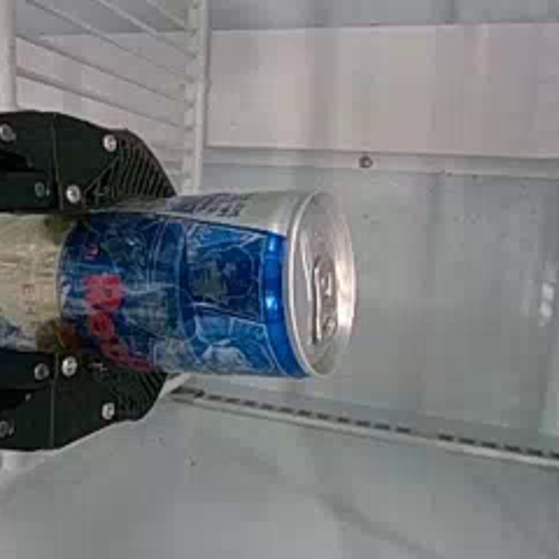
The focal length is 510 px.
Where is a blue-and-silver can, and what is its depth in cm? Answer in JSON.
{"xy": [192, 285], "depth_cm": 12.9}
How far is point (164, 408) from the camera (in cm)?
36.2
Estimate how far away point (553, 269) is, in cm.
34.2
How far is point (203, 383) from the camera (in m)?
0.404
